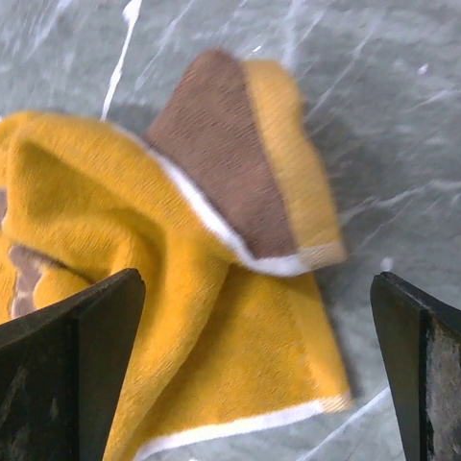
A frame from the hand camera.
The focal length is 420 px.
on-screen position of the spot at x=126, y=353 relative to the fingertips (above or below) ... Below.
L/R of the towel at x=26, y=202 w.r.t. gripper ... Left.
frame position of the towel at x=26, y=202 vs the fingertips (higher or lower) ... Higher.
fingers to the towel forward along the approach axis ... 49 mm.
